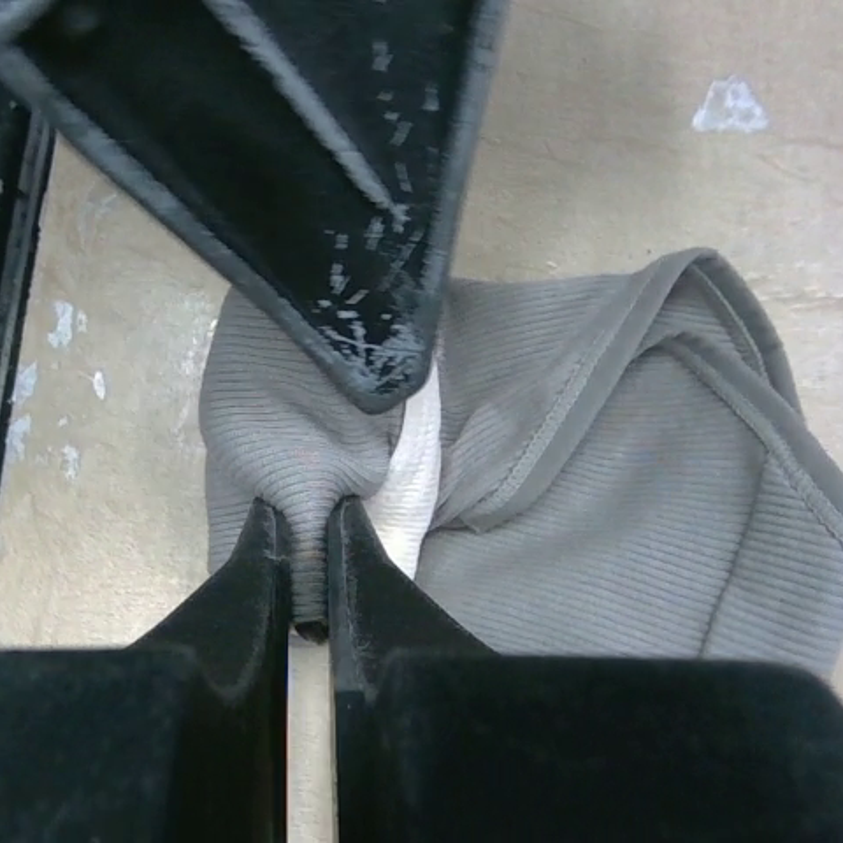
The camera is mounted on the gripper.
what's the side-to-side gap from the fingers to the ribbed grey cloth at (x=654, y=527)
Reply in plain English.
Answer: The horizontal offset in the image from the tool tip to the ribbed grey cloth at (x=654, y=527) is 7.2 cm to the right.
